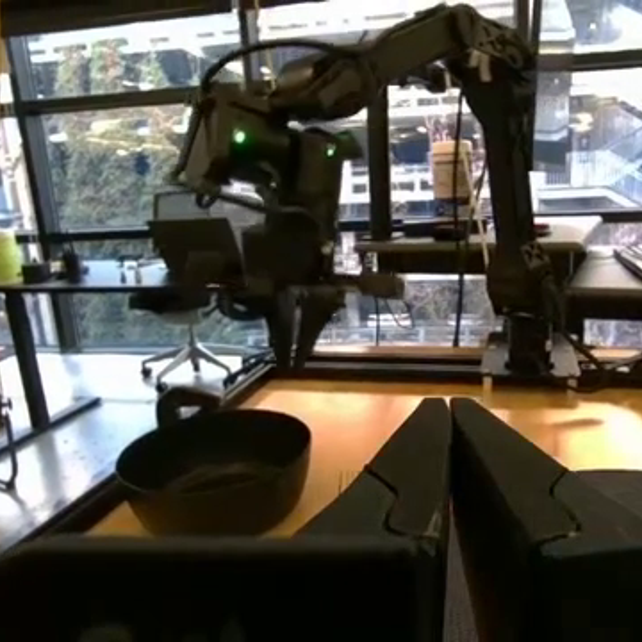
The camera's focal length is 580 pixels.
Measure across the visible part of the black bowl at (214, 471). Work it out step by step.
True size ≈ 16.3 cm
Opposite edges: (116, 472), (305, 472)
Apparent size = 305 - 116 = 189 px
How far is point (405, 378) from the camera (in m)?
0.81
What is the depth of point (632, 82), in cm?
297.1
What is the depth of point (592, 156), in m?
3.08
